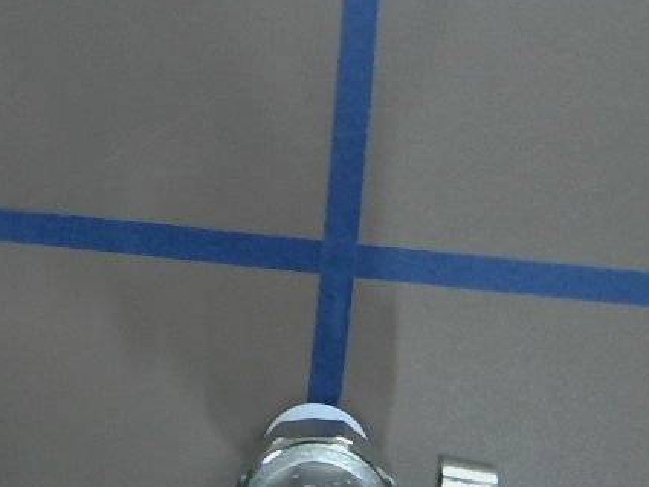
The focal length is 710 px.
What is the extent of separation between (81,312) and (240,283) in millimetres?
49

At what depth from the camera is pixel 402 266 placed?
209mm

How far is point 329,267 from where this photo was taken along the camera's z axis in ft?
0.684

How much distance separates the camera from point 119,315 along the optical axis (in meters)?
0.210

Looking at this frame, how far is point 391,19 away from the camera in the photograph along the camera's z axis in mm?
196

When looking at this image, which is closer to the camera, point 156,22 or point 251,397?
point 156,22

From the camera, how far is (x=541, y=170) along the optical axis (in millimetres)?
205

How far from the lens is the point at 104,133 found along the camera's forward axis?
0.656 ft

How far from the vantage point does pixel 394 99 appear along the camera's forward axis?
200 mm

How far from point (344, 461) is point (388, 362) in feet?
0.139

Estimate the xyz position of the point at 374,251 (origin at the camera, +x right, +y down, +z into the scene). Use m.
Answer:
(0.014, 0.002, 0.208)

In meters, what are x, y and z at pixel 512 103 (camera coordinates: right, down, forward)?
(0.052, -0.039, 0.201)

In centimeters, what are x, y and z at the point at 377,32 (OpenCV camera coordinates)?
(1.5, -5.9, 19.7)

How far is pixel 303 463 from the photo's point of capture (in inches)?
6.97

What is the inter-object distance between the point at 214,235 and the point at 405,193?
0.186 ft

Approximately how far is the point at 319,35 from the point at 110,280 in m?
0.094

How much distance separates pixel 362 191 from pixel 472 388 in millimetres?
67

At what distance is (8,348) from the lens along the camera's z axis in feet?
0.693

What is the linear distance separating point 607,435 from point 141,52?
0.176 m
